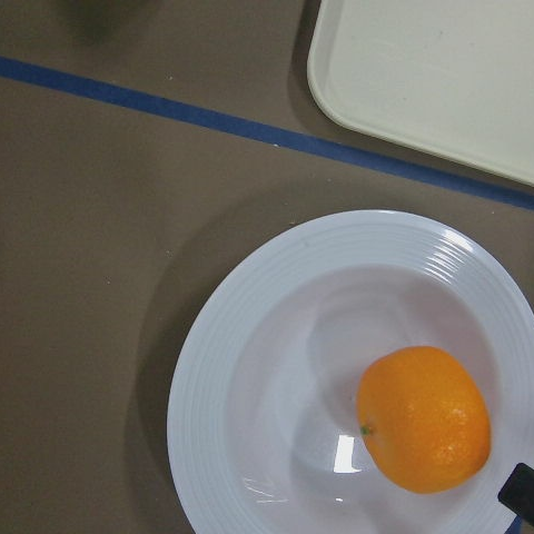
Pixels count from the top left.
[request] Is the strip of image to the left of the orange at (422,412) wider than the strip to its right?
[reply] Yes
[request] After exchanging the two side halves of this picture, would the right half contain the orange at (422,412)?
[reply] No
